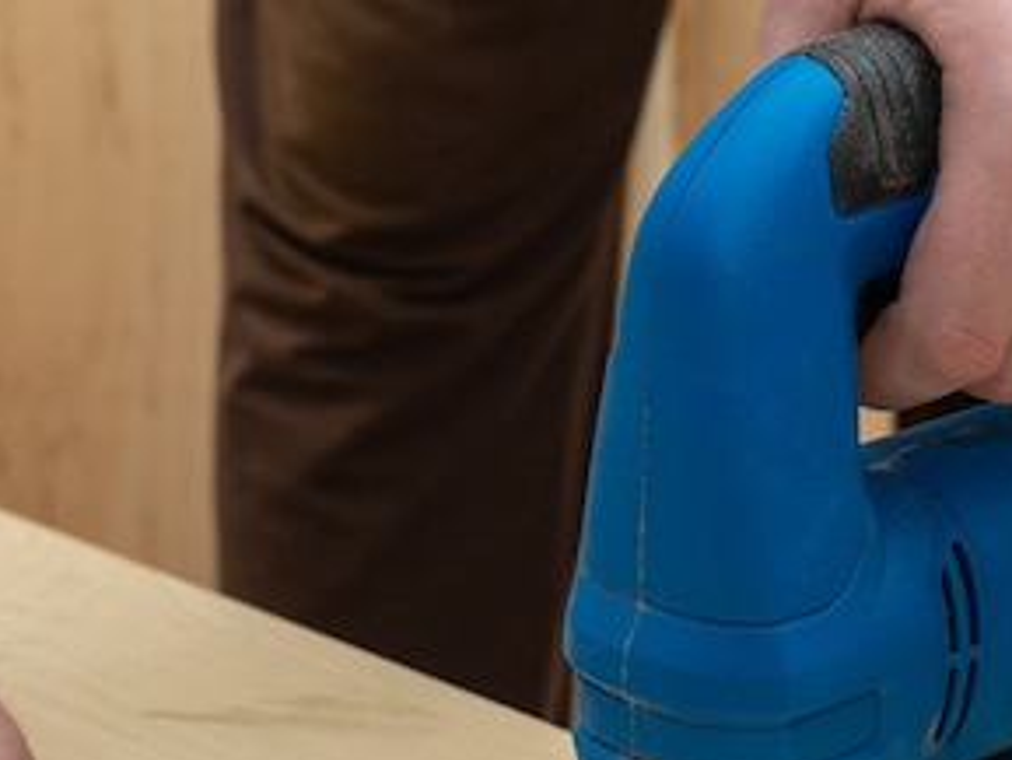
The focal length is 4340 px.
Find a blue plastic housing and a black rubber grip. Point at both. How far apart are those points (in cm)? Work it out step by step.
Blue plastic housing: at (898, 548), depth ≈ 101.7 cm
Black rubber grip: at (880, 113), depth ≈ 96.9 cm
Gap across the image ≈ 9.5 cm
Depth gap = 101.7 - 96.9 = 4.8 cm
Distance = √(gap across the image² + depth gap²) = √(9.5² + 4.8²) = 10.6 cm
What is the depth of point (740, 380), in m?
0.969
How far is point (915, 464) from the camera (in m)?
1.043
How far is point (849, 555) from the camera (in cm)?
100.1
